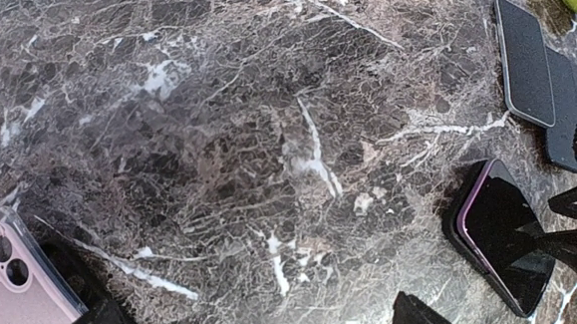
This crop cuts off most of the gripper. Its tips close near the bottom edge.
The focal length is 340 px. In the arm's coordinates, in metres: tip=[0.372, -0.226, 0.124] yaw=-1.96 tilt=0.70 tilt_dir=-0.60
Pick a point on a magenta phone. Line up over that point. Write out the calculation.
Magenta phone: at (491, 224)
Spot straight below the gripper: (227, 277)
Gap right in the image ≈ 0.195 m
Gap up in the image ≈ 0.018 m
Image right, in the arm's axes = (cos(yaw), sin(yaw)) = (cos(-1.96), sin(-1.96)) = (-0.379, -0.925)
Image up, in the arm's axes = (-sin(yaw), cos(yaw)) = (0.925, -0.379)
Move = gap right × image right + gap up × image up = 0.195 × (-0.379, -0.925) + 0.018 × (0.925, -0.379) = (-0.057, -0.187) m
New position = tip + move = (0.372, -0.226) + (-0.057, -0.187) = (0.315, -0.413) m
Distance to move = √((-0.057)² + (-0.187)²) = 0.195 m
Already lined up (within 0.02 m)? 0.195 ≥ 0.02, so no
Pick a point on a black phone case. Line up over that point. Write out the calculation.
Black phone case: at (449, 218)
Spot straight below the gripper: (227, 277)
Gap right in the image ≈ 0.162 m
Gap up in the image ≈ 0.027 m
Image right, in the arm's axes = (cos(yaw), sin(yaw)) = (cos(-1.96), sin(-1.96)) = (-0.379, -0.925)
Image up, in the arm's axes = (-sin(yaw), cos(yaw)) = (0.925, -0.379)
Move = gap right × image right + gap up × image up = 0.162 × (-0.379, -0.925) + 0.027 × (0.925, -0.379) = (-0.036, -0.160) m
New position = tip + move = (0.372, -0.226) + (-0.036, -0.160) = (0.336, -0.386) m
Distance to move = √((-0.036)² + (-0.160)²) = 0.164 m
Already lined up (within 0.02 m)? 0.164 ≥ 0.02, so no
